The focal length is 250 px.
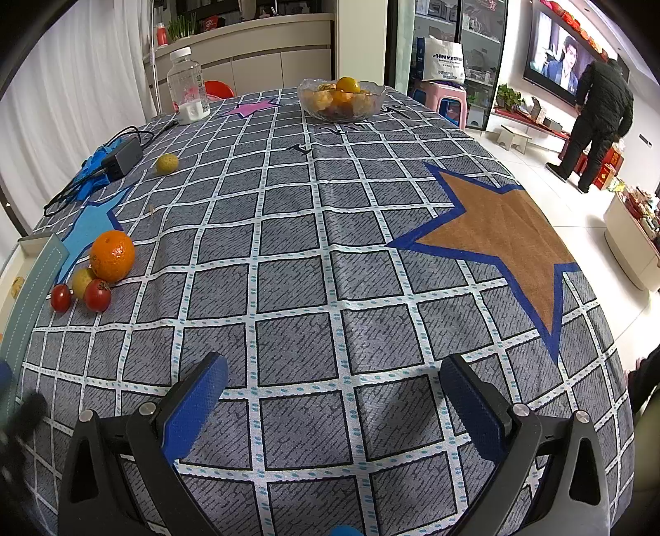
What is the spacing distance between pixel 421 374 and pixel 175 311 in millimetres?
137

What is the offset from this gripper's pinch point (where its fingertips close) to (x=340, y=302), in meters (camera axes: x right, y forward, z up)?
(0.003, 0.001, 0.026)

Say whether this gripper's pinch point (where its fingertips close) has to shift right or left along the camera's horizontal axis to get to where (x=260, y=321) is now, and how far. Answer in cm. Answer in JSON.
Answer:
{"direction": "left", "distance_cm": 3.7}

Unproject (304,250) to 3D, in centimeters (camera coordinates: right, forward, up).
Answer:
(-1.7, 15.2, 1.9)

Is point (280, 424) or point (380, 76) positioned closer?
point (280, 424)

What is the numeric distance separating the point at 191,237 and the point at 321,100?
24.2cm

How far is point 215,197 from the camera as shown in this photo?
0.628 feet

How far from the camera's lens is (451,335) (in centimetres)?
11.9

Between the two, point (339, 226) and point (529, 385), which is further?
point (339, 226)

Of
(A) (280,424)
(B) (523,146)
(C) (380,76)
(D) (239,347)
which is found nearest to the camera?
(A) (280,424)

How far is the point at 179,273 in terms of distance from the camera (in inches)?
5.64

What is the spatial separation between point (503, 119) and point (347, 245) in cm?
256.9

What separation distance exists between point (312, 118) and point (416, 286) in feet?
0.972

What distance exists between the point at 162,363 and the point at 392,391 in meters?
0.117

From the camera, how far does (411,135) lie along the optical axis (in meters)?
0.253

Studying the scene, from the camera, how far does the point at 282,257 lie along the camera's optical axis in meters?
0.149

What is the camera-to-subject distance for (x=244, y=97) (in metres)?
0.429

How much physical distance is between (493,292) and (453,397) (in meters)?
0.076

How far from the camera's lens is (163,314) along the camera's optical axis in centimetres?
12.6

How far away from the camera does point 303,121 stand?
0.294 meters

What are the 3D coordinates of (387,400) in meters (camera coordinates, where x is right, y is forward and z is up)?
(0.025, 0.101, -0.053)

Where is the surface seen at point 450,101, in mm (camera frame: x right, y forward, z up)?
(792, 1247, 1201)

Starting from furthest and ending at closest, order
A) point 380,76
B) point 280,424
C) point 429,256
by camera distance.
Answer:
point 380,76, point 429,256, point 280,424

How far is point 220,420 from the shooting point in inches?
3.72

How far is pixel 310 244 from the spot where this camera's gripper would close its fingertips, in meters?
0.066

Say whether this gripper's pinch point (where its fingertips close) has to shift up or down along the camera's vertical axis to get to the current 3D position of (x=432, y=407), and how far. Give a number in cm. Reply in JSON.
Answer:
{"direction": "down", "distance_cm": 2.1}
